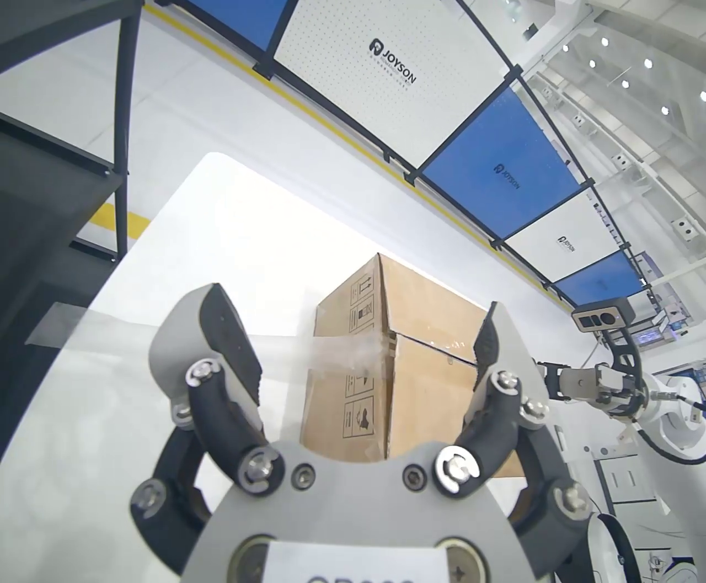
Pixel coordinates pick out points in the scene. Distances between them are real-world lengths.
range the spot at column 372, row 33 to the spot at column 99, row 494	244.3cm
larger camera distance the spot at column 99, row 494 or the spot at column 233, row 473	The spot at column 99, row 494
the spot at column 389, row 349 depth	26.6cm
measured depth of the spot at column 228, row 188	44.4cm
the spot at column 425, row 184 depth	259.8cm
